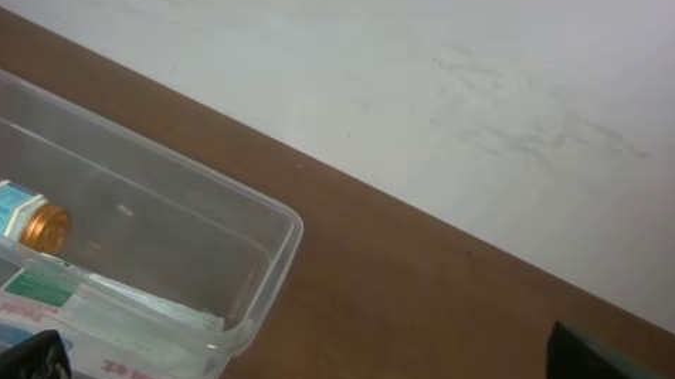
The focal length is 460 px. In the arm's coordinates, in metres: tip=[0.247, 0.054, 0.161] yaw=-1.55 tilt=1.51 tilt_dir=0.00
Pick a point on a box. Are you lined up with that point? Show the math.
Box: at (182, 239)
Where the gripper would land, going straight down: below the picture
Gap right in the picture ≈ -0.033 m
Gap up in the picture ≈ 0.196 m
Picture right, in the arm's axes = (cos(yaw), sin(yaw)) = (cos(-1.55), sin(-1.55)) = (0.021, -1.000)
Picture up, in the arm's axes = (-sin(yaw), cos(yaw)) = (1.000, 0.021)
Move = gap right × picture right + gap up × picture up = -0.033 × (0.021, -1.000) + 0.196 × (1.000, 0.021) = (0.195, 0.037) m
Target = tip + move = (0.247, 0.054) + (0.195, 0.037) = (0.442, 0.091) m
Distance to move = √(0.195² + 0.037²) = 0.198 m
Lined up (within 0.02 m)? 0.198 ≥ 0.02, so no
